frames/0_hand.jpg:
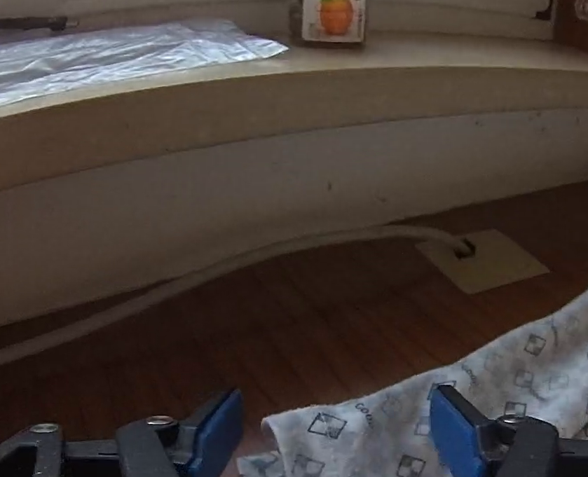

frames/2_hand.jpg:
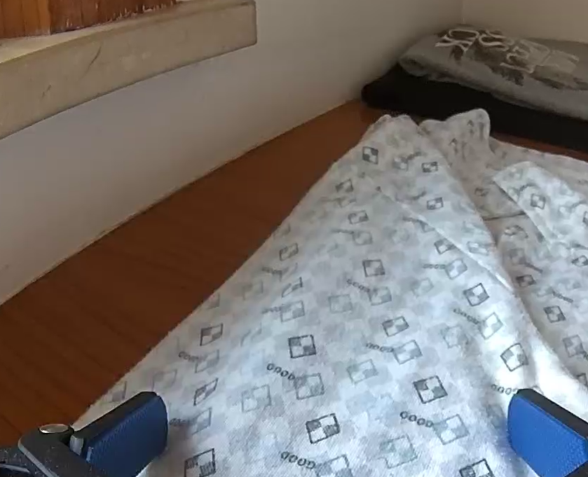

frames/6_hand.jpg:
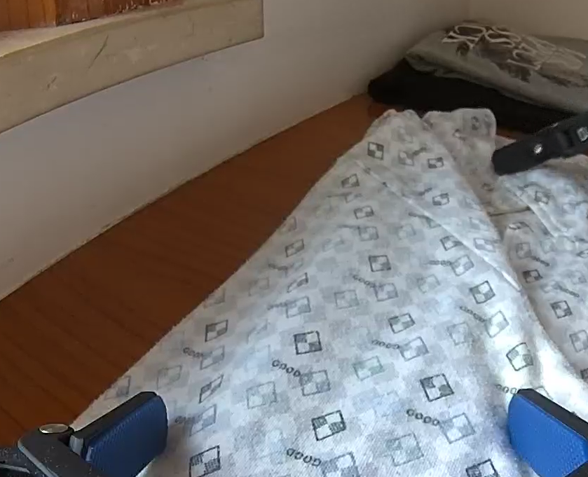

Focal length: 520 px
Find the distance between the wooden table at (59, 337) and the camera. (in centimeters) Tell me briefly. I'd say 20.3 centimeters.
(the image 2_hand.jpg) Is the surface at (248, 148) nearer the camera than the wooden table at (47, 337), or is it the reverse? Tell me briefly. That's the wooden table at (47, 337).
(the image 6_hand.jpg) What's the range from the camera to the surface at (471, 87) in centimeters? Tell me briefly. The camera is 45.6 centimeters from the surface at (471, 87).
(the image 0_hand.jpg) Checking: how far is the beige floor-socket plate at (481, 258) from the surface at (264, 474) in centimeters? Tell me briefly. The distance is about 20.1 centimeters.
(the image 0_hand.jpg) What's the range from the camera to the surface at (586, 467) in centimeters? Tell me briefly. 8.0 centimeters.
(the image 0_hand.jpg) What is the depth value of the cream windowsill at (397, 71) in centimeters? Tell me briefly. It's roughly 24.6 centimeters from the lens.
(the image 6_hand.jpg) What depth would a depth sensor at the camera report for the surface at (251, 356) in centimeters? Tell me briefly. Close to 17.0 centimeters.
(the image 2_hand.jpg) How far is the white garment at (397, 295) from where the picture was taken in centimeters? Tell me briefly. Somewhere near 19.9 centimeters.
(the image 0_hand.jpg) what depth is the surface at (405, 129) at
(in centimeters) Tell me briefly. Roughly 31.3 centimeters from the viewpoint.
